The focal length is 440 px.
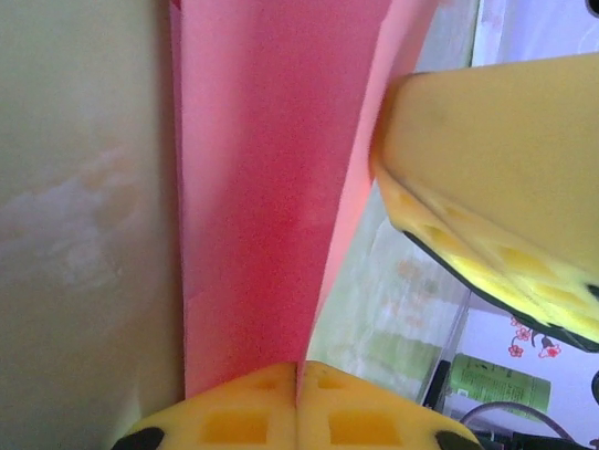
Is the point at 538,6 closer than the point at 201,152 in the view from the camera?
No

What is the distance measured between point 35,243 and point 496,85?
0.204ft

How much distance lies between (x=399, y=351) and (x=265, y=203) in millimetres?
201

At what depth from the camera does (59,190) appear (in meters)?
0.049

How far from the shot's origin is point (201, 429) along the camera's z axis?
0.215 ft

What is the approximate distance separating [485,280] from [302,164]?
5.2 cm

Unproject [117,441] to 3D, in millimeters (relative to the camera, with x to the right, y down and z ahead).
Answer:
(-26, 31, 61)

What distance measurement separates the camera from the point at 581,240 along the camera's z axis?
2.29 inches

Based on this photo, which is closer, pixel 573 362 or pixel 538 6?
pixel 538 6

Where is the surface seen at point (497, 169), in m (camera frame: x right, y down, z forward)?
(0.028, -0.008, 0.061)

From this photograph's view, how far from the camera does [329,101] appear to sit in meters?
0.064

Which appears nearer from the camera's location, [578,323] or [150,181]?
[150,181]

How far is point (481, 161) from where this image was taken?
0.062m

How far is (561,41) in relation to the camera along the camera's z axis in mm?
503

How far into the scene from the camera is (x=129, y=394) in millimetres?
65

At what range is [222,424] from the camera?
7.0cm

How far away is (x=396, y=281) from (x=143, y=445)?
15.9 cm
